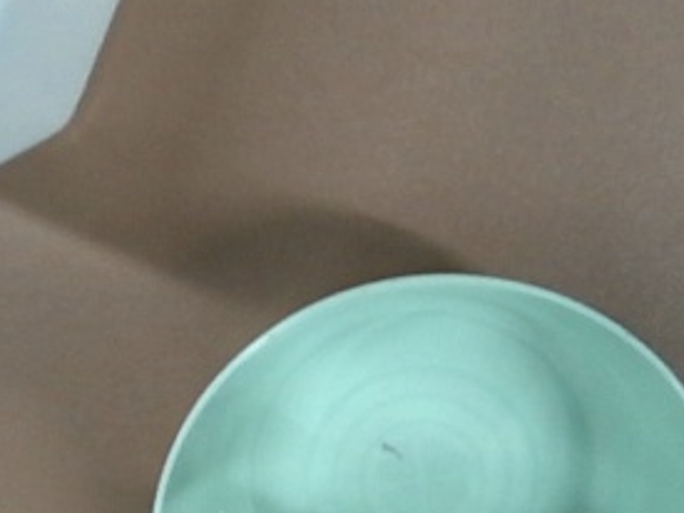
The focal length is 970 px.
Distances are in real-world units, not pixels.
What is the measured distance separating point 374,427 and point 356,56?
89 millimetres

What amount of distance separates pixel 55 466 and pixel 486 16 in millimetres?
150

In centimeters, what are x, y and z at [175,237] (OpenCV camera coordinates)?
(-4.0, -0.4, 22.8)

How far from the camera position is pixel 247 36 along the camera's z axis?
221mm

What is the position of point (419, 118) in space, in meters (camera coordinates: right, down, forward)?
(0.018, -0.032, 0.225)

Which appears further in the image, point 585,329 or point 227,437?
point 227,437

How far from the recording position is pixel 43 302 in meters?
0.23

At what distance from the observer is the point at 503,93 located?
22.4cm

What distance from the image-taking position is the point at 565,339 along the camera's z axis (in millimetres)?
217

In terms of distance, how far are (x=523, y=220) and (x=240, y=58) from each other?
0.249 feet

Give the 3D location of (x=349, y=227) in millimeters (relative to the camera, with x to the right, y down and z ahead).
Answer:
(2, -7, 229)

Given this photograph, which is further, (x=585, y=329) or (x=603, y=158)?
(x=603, y=158)

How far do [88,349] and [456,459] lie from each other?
0.310ft

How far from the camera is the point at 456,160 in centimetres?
22.6

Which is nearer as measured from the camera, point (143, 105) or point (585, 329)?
point (585, 329)

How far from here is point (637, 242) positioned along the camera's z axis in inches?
9.06

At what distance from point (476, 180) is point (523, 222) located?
0.01 metres

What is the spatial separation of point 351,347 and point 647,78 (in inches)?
3.63

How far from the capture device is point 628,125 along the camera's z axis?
226 millimetres

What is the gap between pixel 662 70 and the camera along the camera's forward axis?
224 millimetres

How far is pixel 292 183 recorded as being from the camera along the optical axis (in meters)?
0.23
